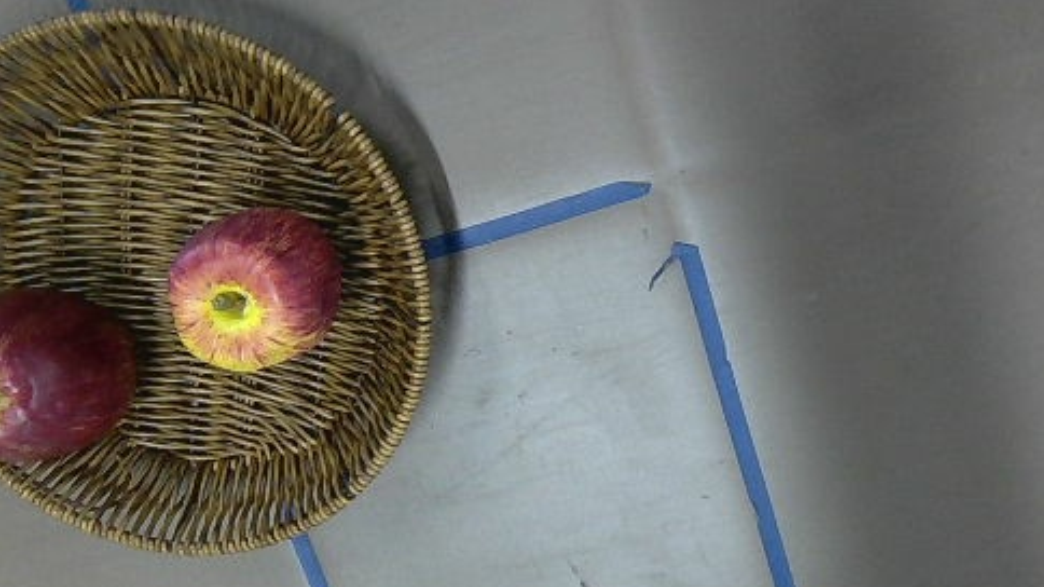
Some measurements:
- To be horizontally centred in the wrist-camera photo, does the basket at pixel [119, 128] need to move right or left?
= right
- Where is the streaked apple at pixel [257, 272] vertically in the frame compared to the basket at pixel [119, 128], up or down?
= down
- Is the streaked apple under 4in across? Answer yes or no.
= Yes.
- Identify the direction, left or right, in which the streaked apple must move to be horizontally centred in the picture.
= right
